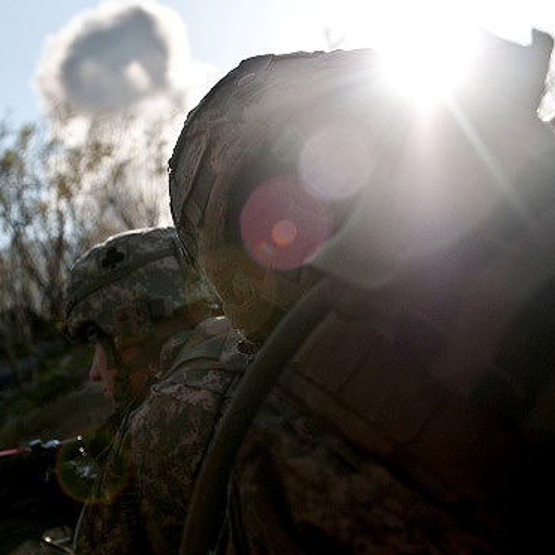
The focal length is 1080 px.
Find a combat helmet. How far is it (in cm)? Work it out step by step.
Position in the image: (277, 154)
Opposite edges: (226, 313), (328, 53)
Size in pixels = sqrt((328 - 226)^2 + (313 - 53)^2) = 279 px
Real size ≈ 30.8 cm
Depth = focal length * real size / size in pixels = 1080 * 30.8 / 279 = 119.2 cm
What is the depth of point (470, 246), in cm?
86.0
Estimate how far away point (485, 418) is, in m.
0.860
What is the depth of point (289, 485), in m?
0.896
